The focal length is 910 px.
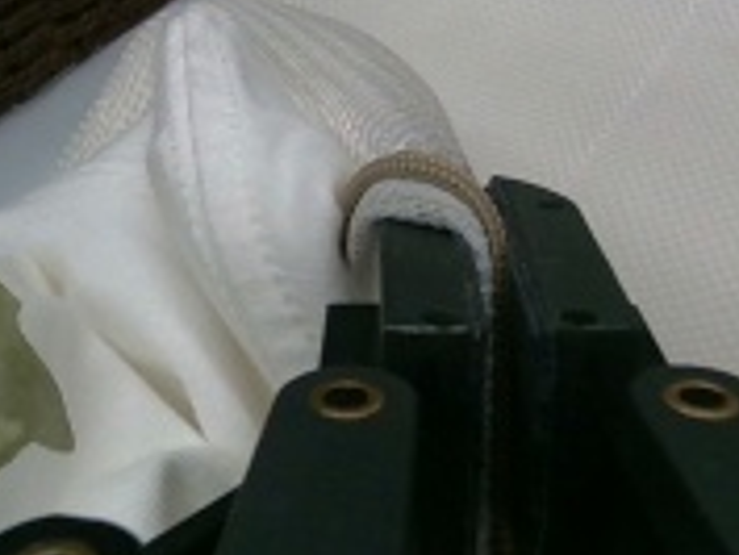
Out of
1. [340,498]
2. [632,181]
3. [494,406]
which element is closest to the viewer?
[340,498]

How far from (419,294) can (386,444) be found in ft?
0.073

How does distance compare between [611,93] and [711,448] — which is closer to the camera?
[711,448]

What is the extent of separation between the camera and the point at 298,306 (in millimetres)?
123

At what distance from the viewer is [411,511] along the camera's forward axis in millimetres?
61

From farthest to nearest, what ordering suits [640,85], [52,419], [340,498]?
[640,85]
[52,419]
[340,498]

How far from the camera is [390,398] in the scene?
7.3 cm

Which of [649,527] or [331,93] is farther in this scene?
[331,93]

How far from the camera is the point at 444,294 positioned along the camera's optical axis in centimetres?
8.7

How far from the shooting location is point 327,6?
32.8 cm

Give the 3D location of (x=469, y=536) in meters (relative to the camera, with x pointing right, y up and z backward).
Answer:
(0.009, -0.024, -0.086)

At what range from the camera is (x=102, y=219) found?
156 mm

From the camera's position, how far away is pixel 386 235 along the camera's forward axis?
10.2 cm

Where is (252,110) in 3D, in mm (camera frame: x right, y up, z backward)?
(-19, 27, -146)

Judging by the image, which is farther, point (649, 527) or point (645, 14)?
point (645, 14)

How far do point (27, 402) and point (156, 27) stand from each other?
0.791 ft

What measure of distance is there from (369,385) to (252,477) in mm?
14

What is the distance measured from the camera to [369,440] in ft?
0.223

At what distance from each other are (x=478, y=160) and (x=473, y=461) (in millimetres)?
187

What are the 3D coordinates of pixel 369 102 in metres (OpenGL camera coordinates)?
(0.000, 0.031, -0.158)

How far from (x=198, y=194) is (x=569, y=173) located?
14.8 centimetres

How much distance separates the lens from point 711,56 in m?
0.287

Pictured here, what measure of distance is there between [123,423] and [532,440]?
0.062 metres
